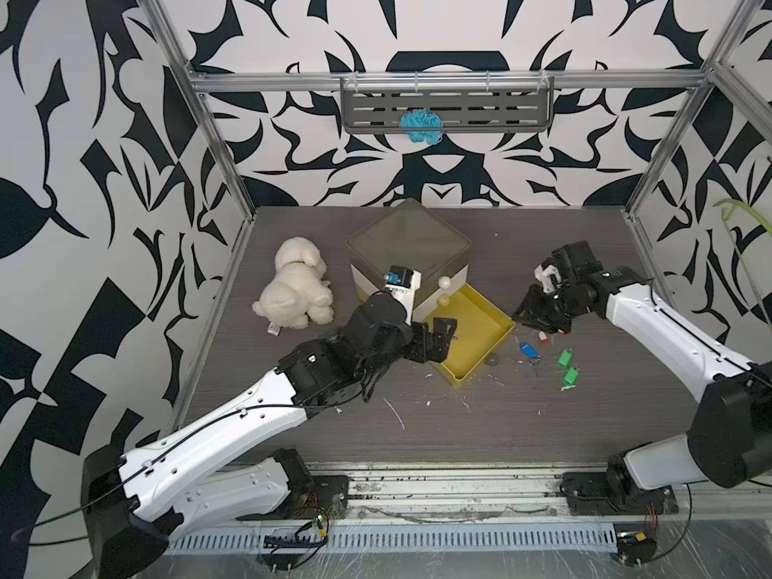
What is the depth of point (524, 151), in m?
1.13
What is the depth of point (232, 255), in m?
1.18
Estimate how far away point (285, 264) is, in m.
0.98
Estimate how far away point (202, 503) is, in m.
0.50
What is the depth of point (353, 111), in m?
0.96
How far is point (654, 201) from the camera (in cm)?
119.1
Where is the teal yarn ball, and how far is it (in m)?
(418, 117), 0.927 m
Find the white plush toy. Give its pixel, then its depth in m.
(300, 288), 0.924 m
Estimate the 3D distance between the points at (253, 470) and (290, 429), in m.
0.18
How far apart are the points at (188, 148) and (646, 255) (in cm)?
125.2
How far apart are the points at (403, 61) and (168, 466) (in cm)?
86.1
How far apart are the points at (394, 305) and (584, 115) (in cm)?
79.0
